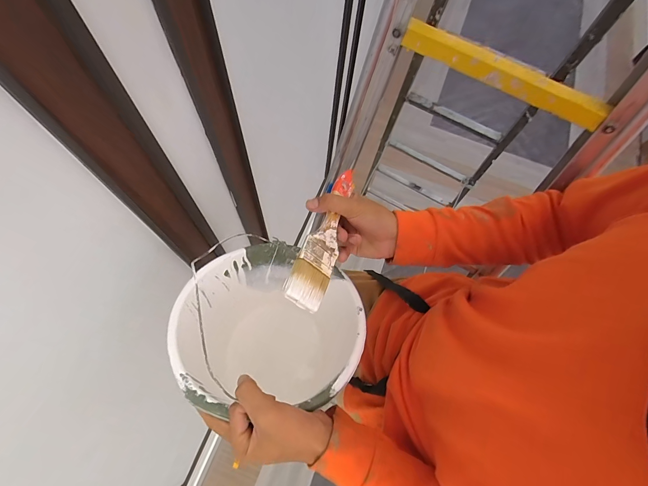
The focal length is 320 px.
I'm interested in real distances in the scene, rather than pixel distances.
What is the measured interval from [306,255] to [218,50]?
15.83 inches

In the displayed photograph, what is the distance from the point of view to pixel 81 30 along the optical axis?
31.0 cm

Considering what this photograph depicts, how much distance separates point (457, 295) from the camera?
1.411ft

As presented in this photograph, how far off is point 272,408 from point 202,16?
53.6 cm

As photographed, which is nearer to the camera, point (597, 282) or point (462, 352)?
point (597, 282)

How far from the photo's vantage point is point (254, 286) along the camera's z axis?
53.0 centimetres

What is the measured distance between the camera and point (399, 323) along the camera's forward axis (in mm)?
509

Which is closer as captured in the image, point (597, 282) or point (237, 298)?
point (597, 282)

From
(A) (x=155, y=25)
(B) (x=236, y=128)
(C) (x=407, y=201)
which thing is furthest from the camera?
(C) (x=407, y=201)

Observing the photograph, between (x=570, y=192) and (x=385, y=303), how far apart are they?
31.6cm

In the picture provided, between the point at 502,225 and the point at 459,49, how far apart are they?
0.711 feet

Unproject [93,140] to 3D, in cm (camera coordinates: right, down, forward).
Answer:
(-27.3, -12.1, 37.6)

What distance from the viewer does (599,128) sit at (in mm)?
369

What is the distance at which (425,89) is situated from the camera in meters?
1.097

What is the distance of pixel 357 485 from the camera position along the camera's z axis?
1.028 feet

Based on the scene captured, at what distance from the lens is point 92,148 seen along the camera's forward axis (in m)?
0.380

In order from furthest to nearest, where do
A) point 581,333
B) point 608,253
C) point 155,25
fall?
point 155,25
point 608,253
point 581,333

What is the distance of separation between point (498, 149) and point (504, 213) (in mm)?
850

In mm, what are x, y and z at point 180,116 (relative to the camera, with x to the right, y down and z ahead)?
(-229, -201, 507)

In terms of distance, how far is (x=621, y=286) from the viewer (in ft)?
0.662

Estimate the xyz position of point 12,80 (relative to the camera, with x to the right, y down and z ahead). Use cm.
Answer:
(-26.7, -13.9, 27.3)

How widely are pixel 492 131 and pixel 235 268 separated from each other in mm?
1001

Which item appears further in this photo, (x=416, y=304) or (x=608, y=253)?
(x=416, y=304)
